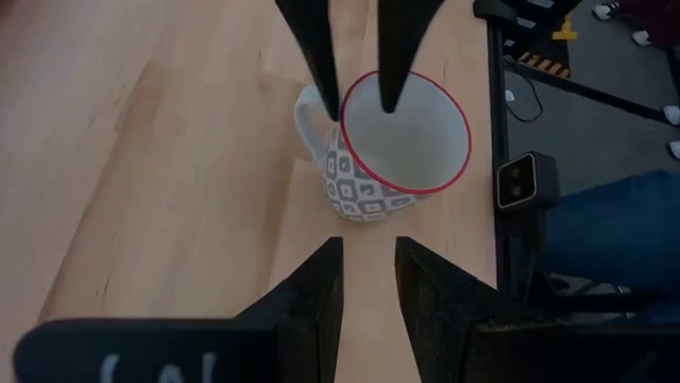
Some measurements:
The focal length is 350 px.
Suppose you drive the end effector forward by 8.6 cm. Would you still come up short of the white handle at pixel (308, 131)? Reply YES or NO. YES
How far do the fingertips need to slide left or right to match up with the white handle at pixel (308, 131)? Relative to the jaws, the side-to-side position of the white handle at pixel (308, 131) is 3.5 cm to the left.
